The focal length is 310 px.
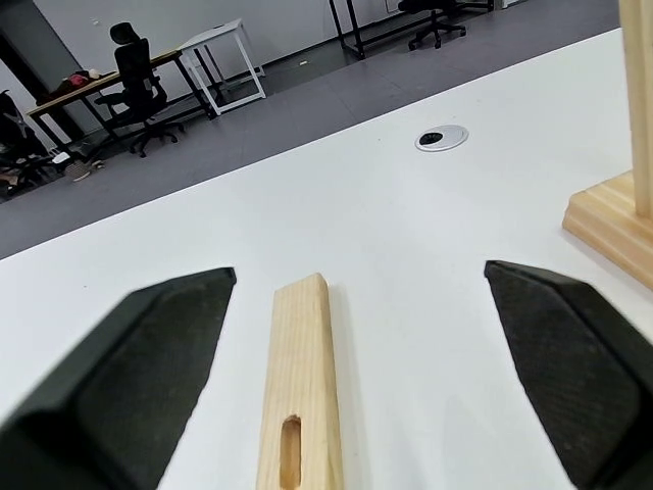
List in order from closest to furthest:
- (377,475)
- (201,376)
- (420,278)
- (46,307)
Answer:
(201,376)
(377,475)
(420,278)
(46,307)

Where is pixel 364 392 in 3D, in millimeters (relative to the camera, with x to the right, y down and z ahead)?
(14, 76, 178)

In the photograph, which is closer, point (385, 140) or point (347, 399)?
point (347, 399)

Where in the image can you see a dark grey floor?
[306,102]

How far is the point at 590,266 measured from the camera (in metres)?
0.196

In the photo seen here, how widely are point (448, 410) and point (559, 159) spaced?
0.822 feet

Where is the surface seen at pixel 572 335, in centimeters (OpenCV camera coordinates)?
(4.6, 1.5, 6.1)

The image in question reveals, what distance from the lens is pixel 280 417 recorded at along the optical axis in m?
0.167

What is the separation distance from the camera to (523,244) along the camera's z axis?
22.3 centimetres

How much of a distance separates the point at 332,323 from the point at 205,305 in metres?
0.144

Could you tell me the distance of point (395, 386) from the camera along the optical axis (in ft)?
0.579

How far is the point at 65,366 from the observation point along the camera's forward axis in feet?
0.162

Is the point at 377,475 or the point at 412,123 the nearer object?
the point at 377,475

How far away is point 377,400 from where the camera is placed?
6.82 inches

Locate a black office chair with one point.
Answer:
[133,92]

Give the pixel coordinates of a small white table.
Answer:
[213, 34]

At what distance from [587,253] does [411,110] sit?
0.313 metres

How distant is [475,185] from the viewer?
11.29 inches

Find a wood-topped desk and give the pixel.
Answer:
[92,88]

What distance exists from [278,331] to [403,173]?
0.218 metres

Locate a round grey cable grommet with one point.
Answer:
(443,137)

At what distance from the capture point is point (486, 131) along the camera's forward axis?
0.345 metres
